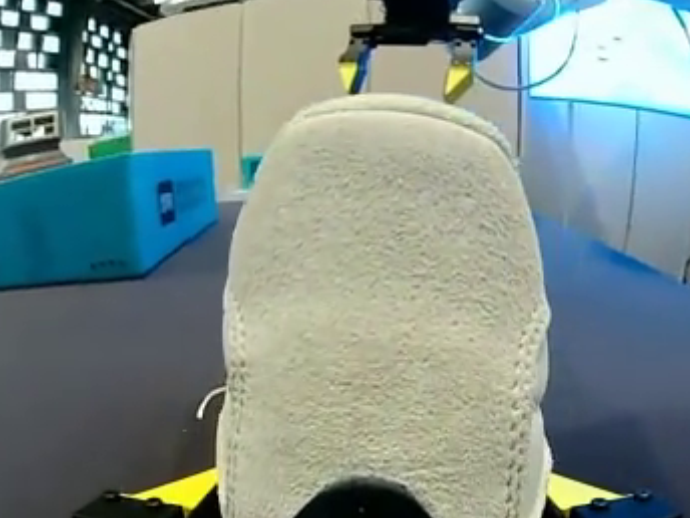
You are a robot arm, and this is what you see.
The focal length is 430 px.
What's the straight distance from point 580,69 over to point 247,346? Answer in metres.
approx 2.152 metres
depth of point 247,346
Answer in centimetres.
7.9 centimetres.
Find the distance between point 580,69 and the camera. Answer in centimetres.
Its depth is about 165.5 centimetres.
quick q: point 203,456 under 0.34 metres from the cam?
Yep
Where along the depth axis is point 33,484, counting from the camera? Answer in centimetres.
Roughly 13.8 centimetres from the viewpoint.
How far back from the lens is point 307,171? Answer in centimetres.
Around 7.9 centimetres.
